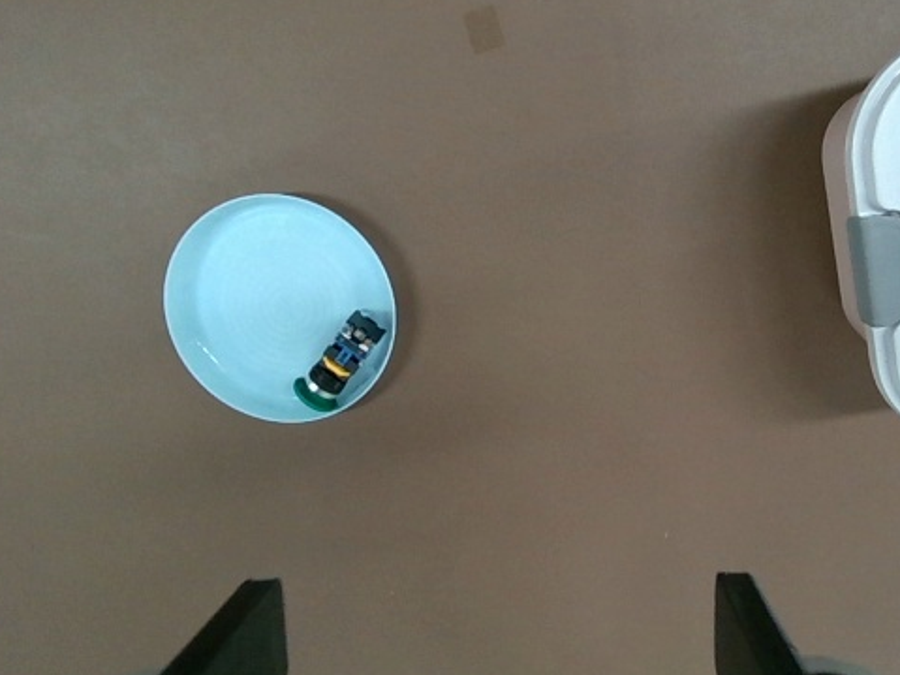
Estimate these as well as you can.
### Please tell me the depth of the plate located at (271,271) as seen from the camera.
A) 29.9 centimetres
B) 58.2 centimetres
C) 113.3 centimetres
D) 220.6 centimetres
B

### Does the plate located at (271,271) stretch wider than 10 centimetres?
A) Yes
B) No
A

